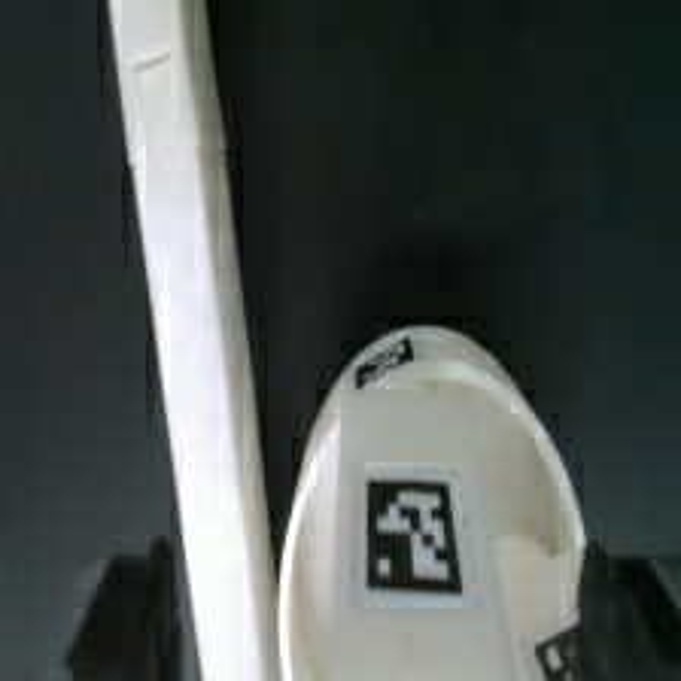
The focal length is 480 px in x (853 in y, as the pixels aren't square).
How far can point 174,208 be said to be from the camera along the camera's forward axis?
14.5cm

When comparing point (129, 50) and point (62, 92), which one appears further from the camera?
point (62, 92)

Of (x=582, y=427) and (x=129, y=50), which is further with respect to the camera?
(x=582, y=427)

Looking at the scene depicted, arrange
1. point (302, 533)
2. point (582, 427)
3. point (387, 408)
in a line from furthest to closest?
point (582, 427)
point (302, 533)
point (387, 408)

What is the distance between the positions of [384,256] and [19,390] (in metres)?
0.142

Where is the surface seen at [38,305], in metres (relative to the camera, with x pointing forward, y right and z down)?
(0.181, -0.116, -0.006)

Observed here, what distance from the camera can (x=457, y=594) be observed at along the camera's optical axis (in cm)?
9.8

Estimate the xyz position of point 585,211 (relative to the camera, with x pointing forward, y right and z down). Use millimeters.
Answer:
(172, 86, -25)

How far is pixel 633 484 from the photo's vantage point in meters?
0.182

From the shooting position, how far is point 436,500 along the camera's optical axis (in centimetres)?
11.3

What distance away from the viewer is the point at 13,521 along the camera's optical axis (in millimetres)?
190

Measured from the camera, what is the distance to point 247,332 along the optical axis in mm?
180

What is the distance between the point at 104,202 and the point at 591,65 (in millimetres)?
175

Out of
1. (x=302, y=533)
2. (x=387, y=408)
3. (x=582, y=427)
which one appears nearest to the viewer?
(x=387, y=408)

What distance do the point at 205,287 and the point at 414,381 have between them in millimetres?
66

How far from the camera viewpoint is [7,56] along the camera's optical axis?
0.565 ft

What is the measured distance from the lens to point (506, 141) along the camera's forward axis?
0.170m

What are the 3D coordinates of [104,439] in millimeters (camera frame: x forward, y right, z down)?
(186, -93, 23)

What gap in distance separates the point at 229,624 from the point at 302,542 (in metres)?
0.028

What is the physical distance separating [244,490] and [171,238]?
0.051 m

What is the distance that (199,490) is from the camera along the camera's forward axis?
6.05 inches

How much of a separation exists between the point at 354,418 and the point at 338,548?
0.095 ft

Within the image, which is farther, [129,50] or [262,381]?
[262,381]
